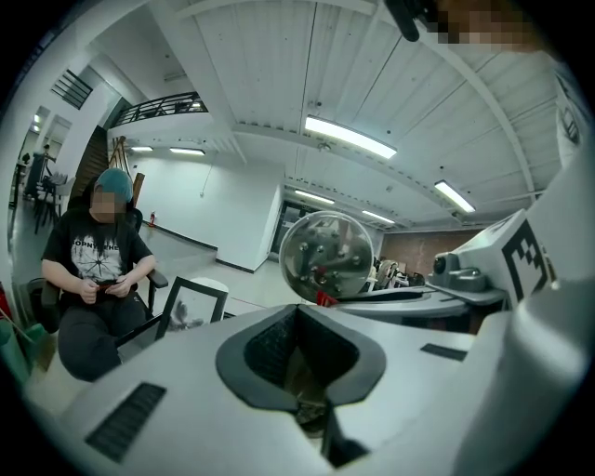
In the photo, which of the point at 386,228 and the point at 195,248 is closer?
the point at 195,248

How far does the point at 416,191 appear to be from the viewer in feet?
7.427

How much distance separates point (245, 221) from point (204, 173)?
1.842 meters

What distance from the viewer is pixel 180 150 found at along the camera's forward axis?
2641mm

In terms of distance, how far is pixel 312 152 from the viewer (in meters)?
2.568

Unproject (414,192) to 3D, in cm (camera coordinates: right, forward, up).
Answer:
(251.9, 242.4, 97.2)

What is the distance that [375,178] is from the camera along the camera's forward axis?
2731 millimetres

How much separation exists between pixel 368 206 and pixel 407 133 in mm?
2883

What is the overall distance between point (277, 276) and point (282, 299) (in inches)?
50.35

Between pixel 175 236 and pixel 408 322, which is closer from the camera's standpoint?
pixel 408 322

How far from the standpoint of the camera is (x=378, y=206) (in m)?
4.108

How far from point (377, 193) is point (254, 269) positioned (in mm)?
3777

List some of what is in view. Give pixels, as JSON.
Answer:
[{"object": "red bag", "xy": [323, 297]}]

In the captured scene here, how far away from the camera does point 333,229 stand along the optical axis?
173 millimetres

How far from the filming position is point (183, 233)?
3.205 metres

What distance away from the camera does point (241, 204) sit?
10.796 feet

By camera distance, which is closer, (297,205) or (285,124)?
(285,124)

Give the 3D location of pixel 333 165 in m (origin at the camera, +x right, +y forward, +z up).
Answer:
(0.788, 2.788, 1.585)
